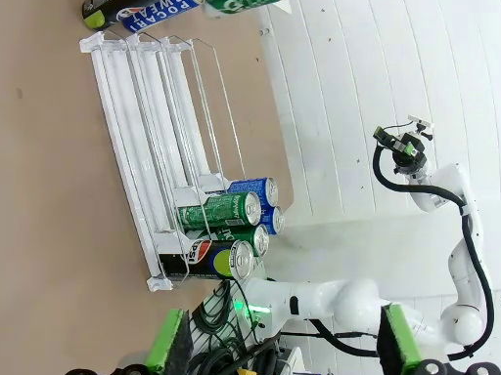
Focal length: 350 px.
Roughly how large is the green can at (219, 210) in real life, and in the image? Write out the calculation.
Actual span: about 13.0 cm
Opposite edges: (179, 215), (260, 207)
Span in the image = sqrt((260 - 179)^2 + (215 - 207)^2) = 81 px
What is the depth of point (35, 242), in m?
0.359
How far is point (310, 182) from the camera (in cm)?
201.7
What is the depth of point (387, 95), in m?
1.668
